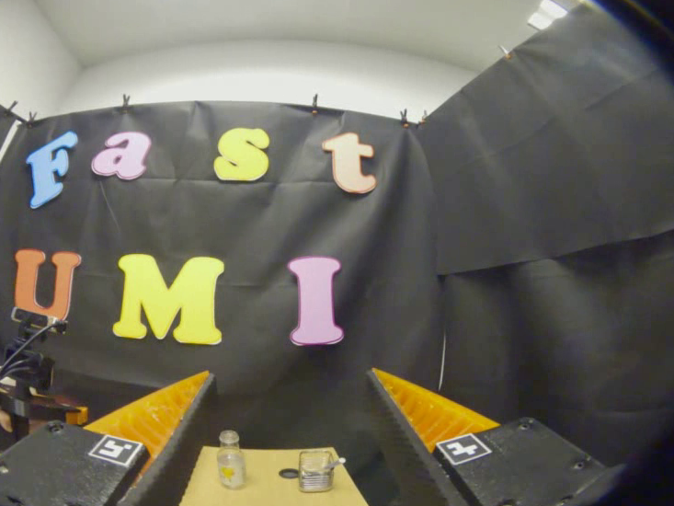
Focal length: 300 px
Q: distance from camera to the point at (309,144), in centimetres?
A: Close to 104.0cm.
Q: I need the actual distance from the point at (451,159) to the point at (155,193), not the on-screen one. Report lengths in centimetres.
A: approx 105.3cm
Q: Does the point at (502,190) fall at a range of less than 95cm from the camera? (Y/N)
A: Y
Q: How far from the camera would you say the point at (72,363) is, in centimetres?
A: The depth is 57.8cm.
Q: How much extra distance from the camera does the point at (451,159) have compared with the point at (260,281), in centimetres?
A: Approximately 13.5cm.
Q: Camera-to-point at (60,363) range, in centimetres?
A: It's 55.5cm away.
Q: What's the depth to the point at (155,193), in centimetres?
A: Roughly 83.3cm from the viewpoint.
